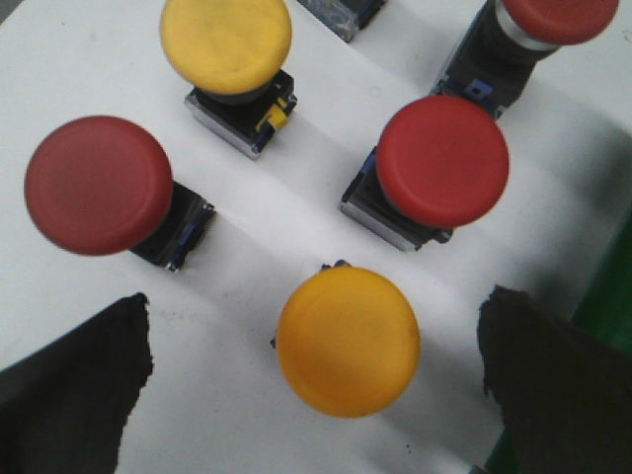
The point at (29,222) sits 201 millimeters from the camera.
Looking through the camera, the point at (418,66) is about 223 millimeters away.
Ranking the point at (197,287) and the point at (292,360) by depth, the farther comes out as the point at (197,287).
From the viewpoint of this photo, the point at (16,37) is 212 millimeters away.
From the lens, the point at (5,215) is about 200 millimeters away.
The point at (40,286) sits 197 millimeters from the camera.
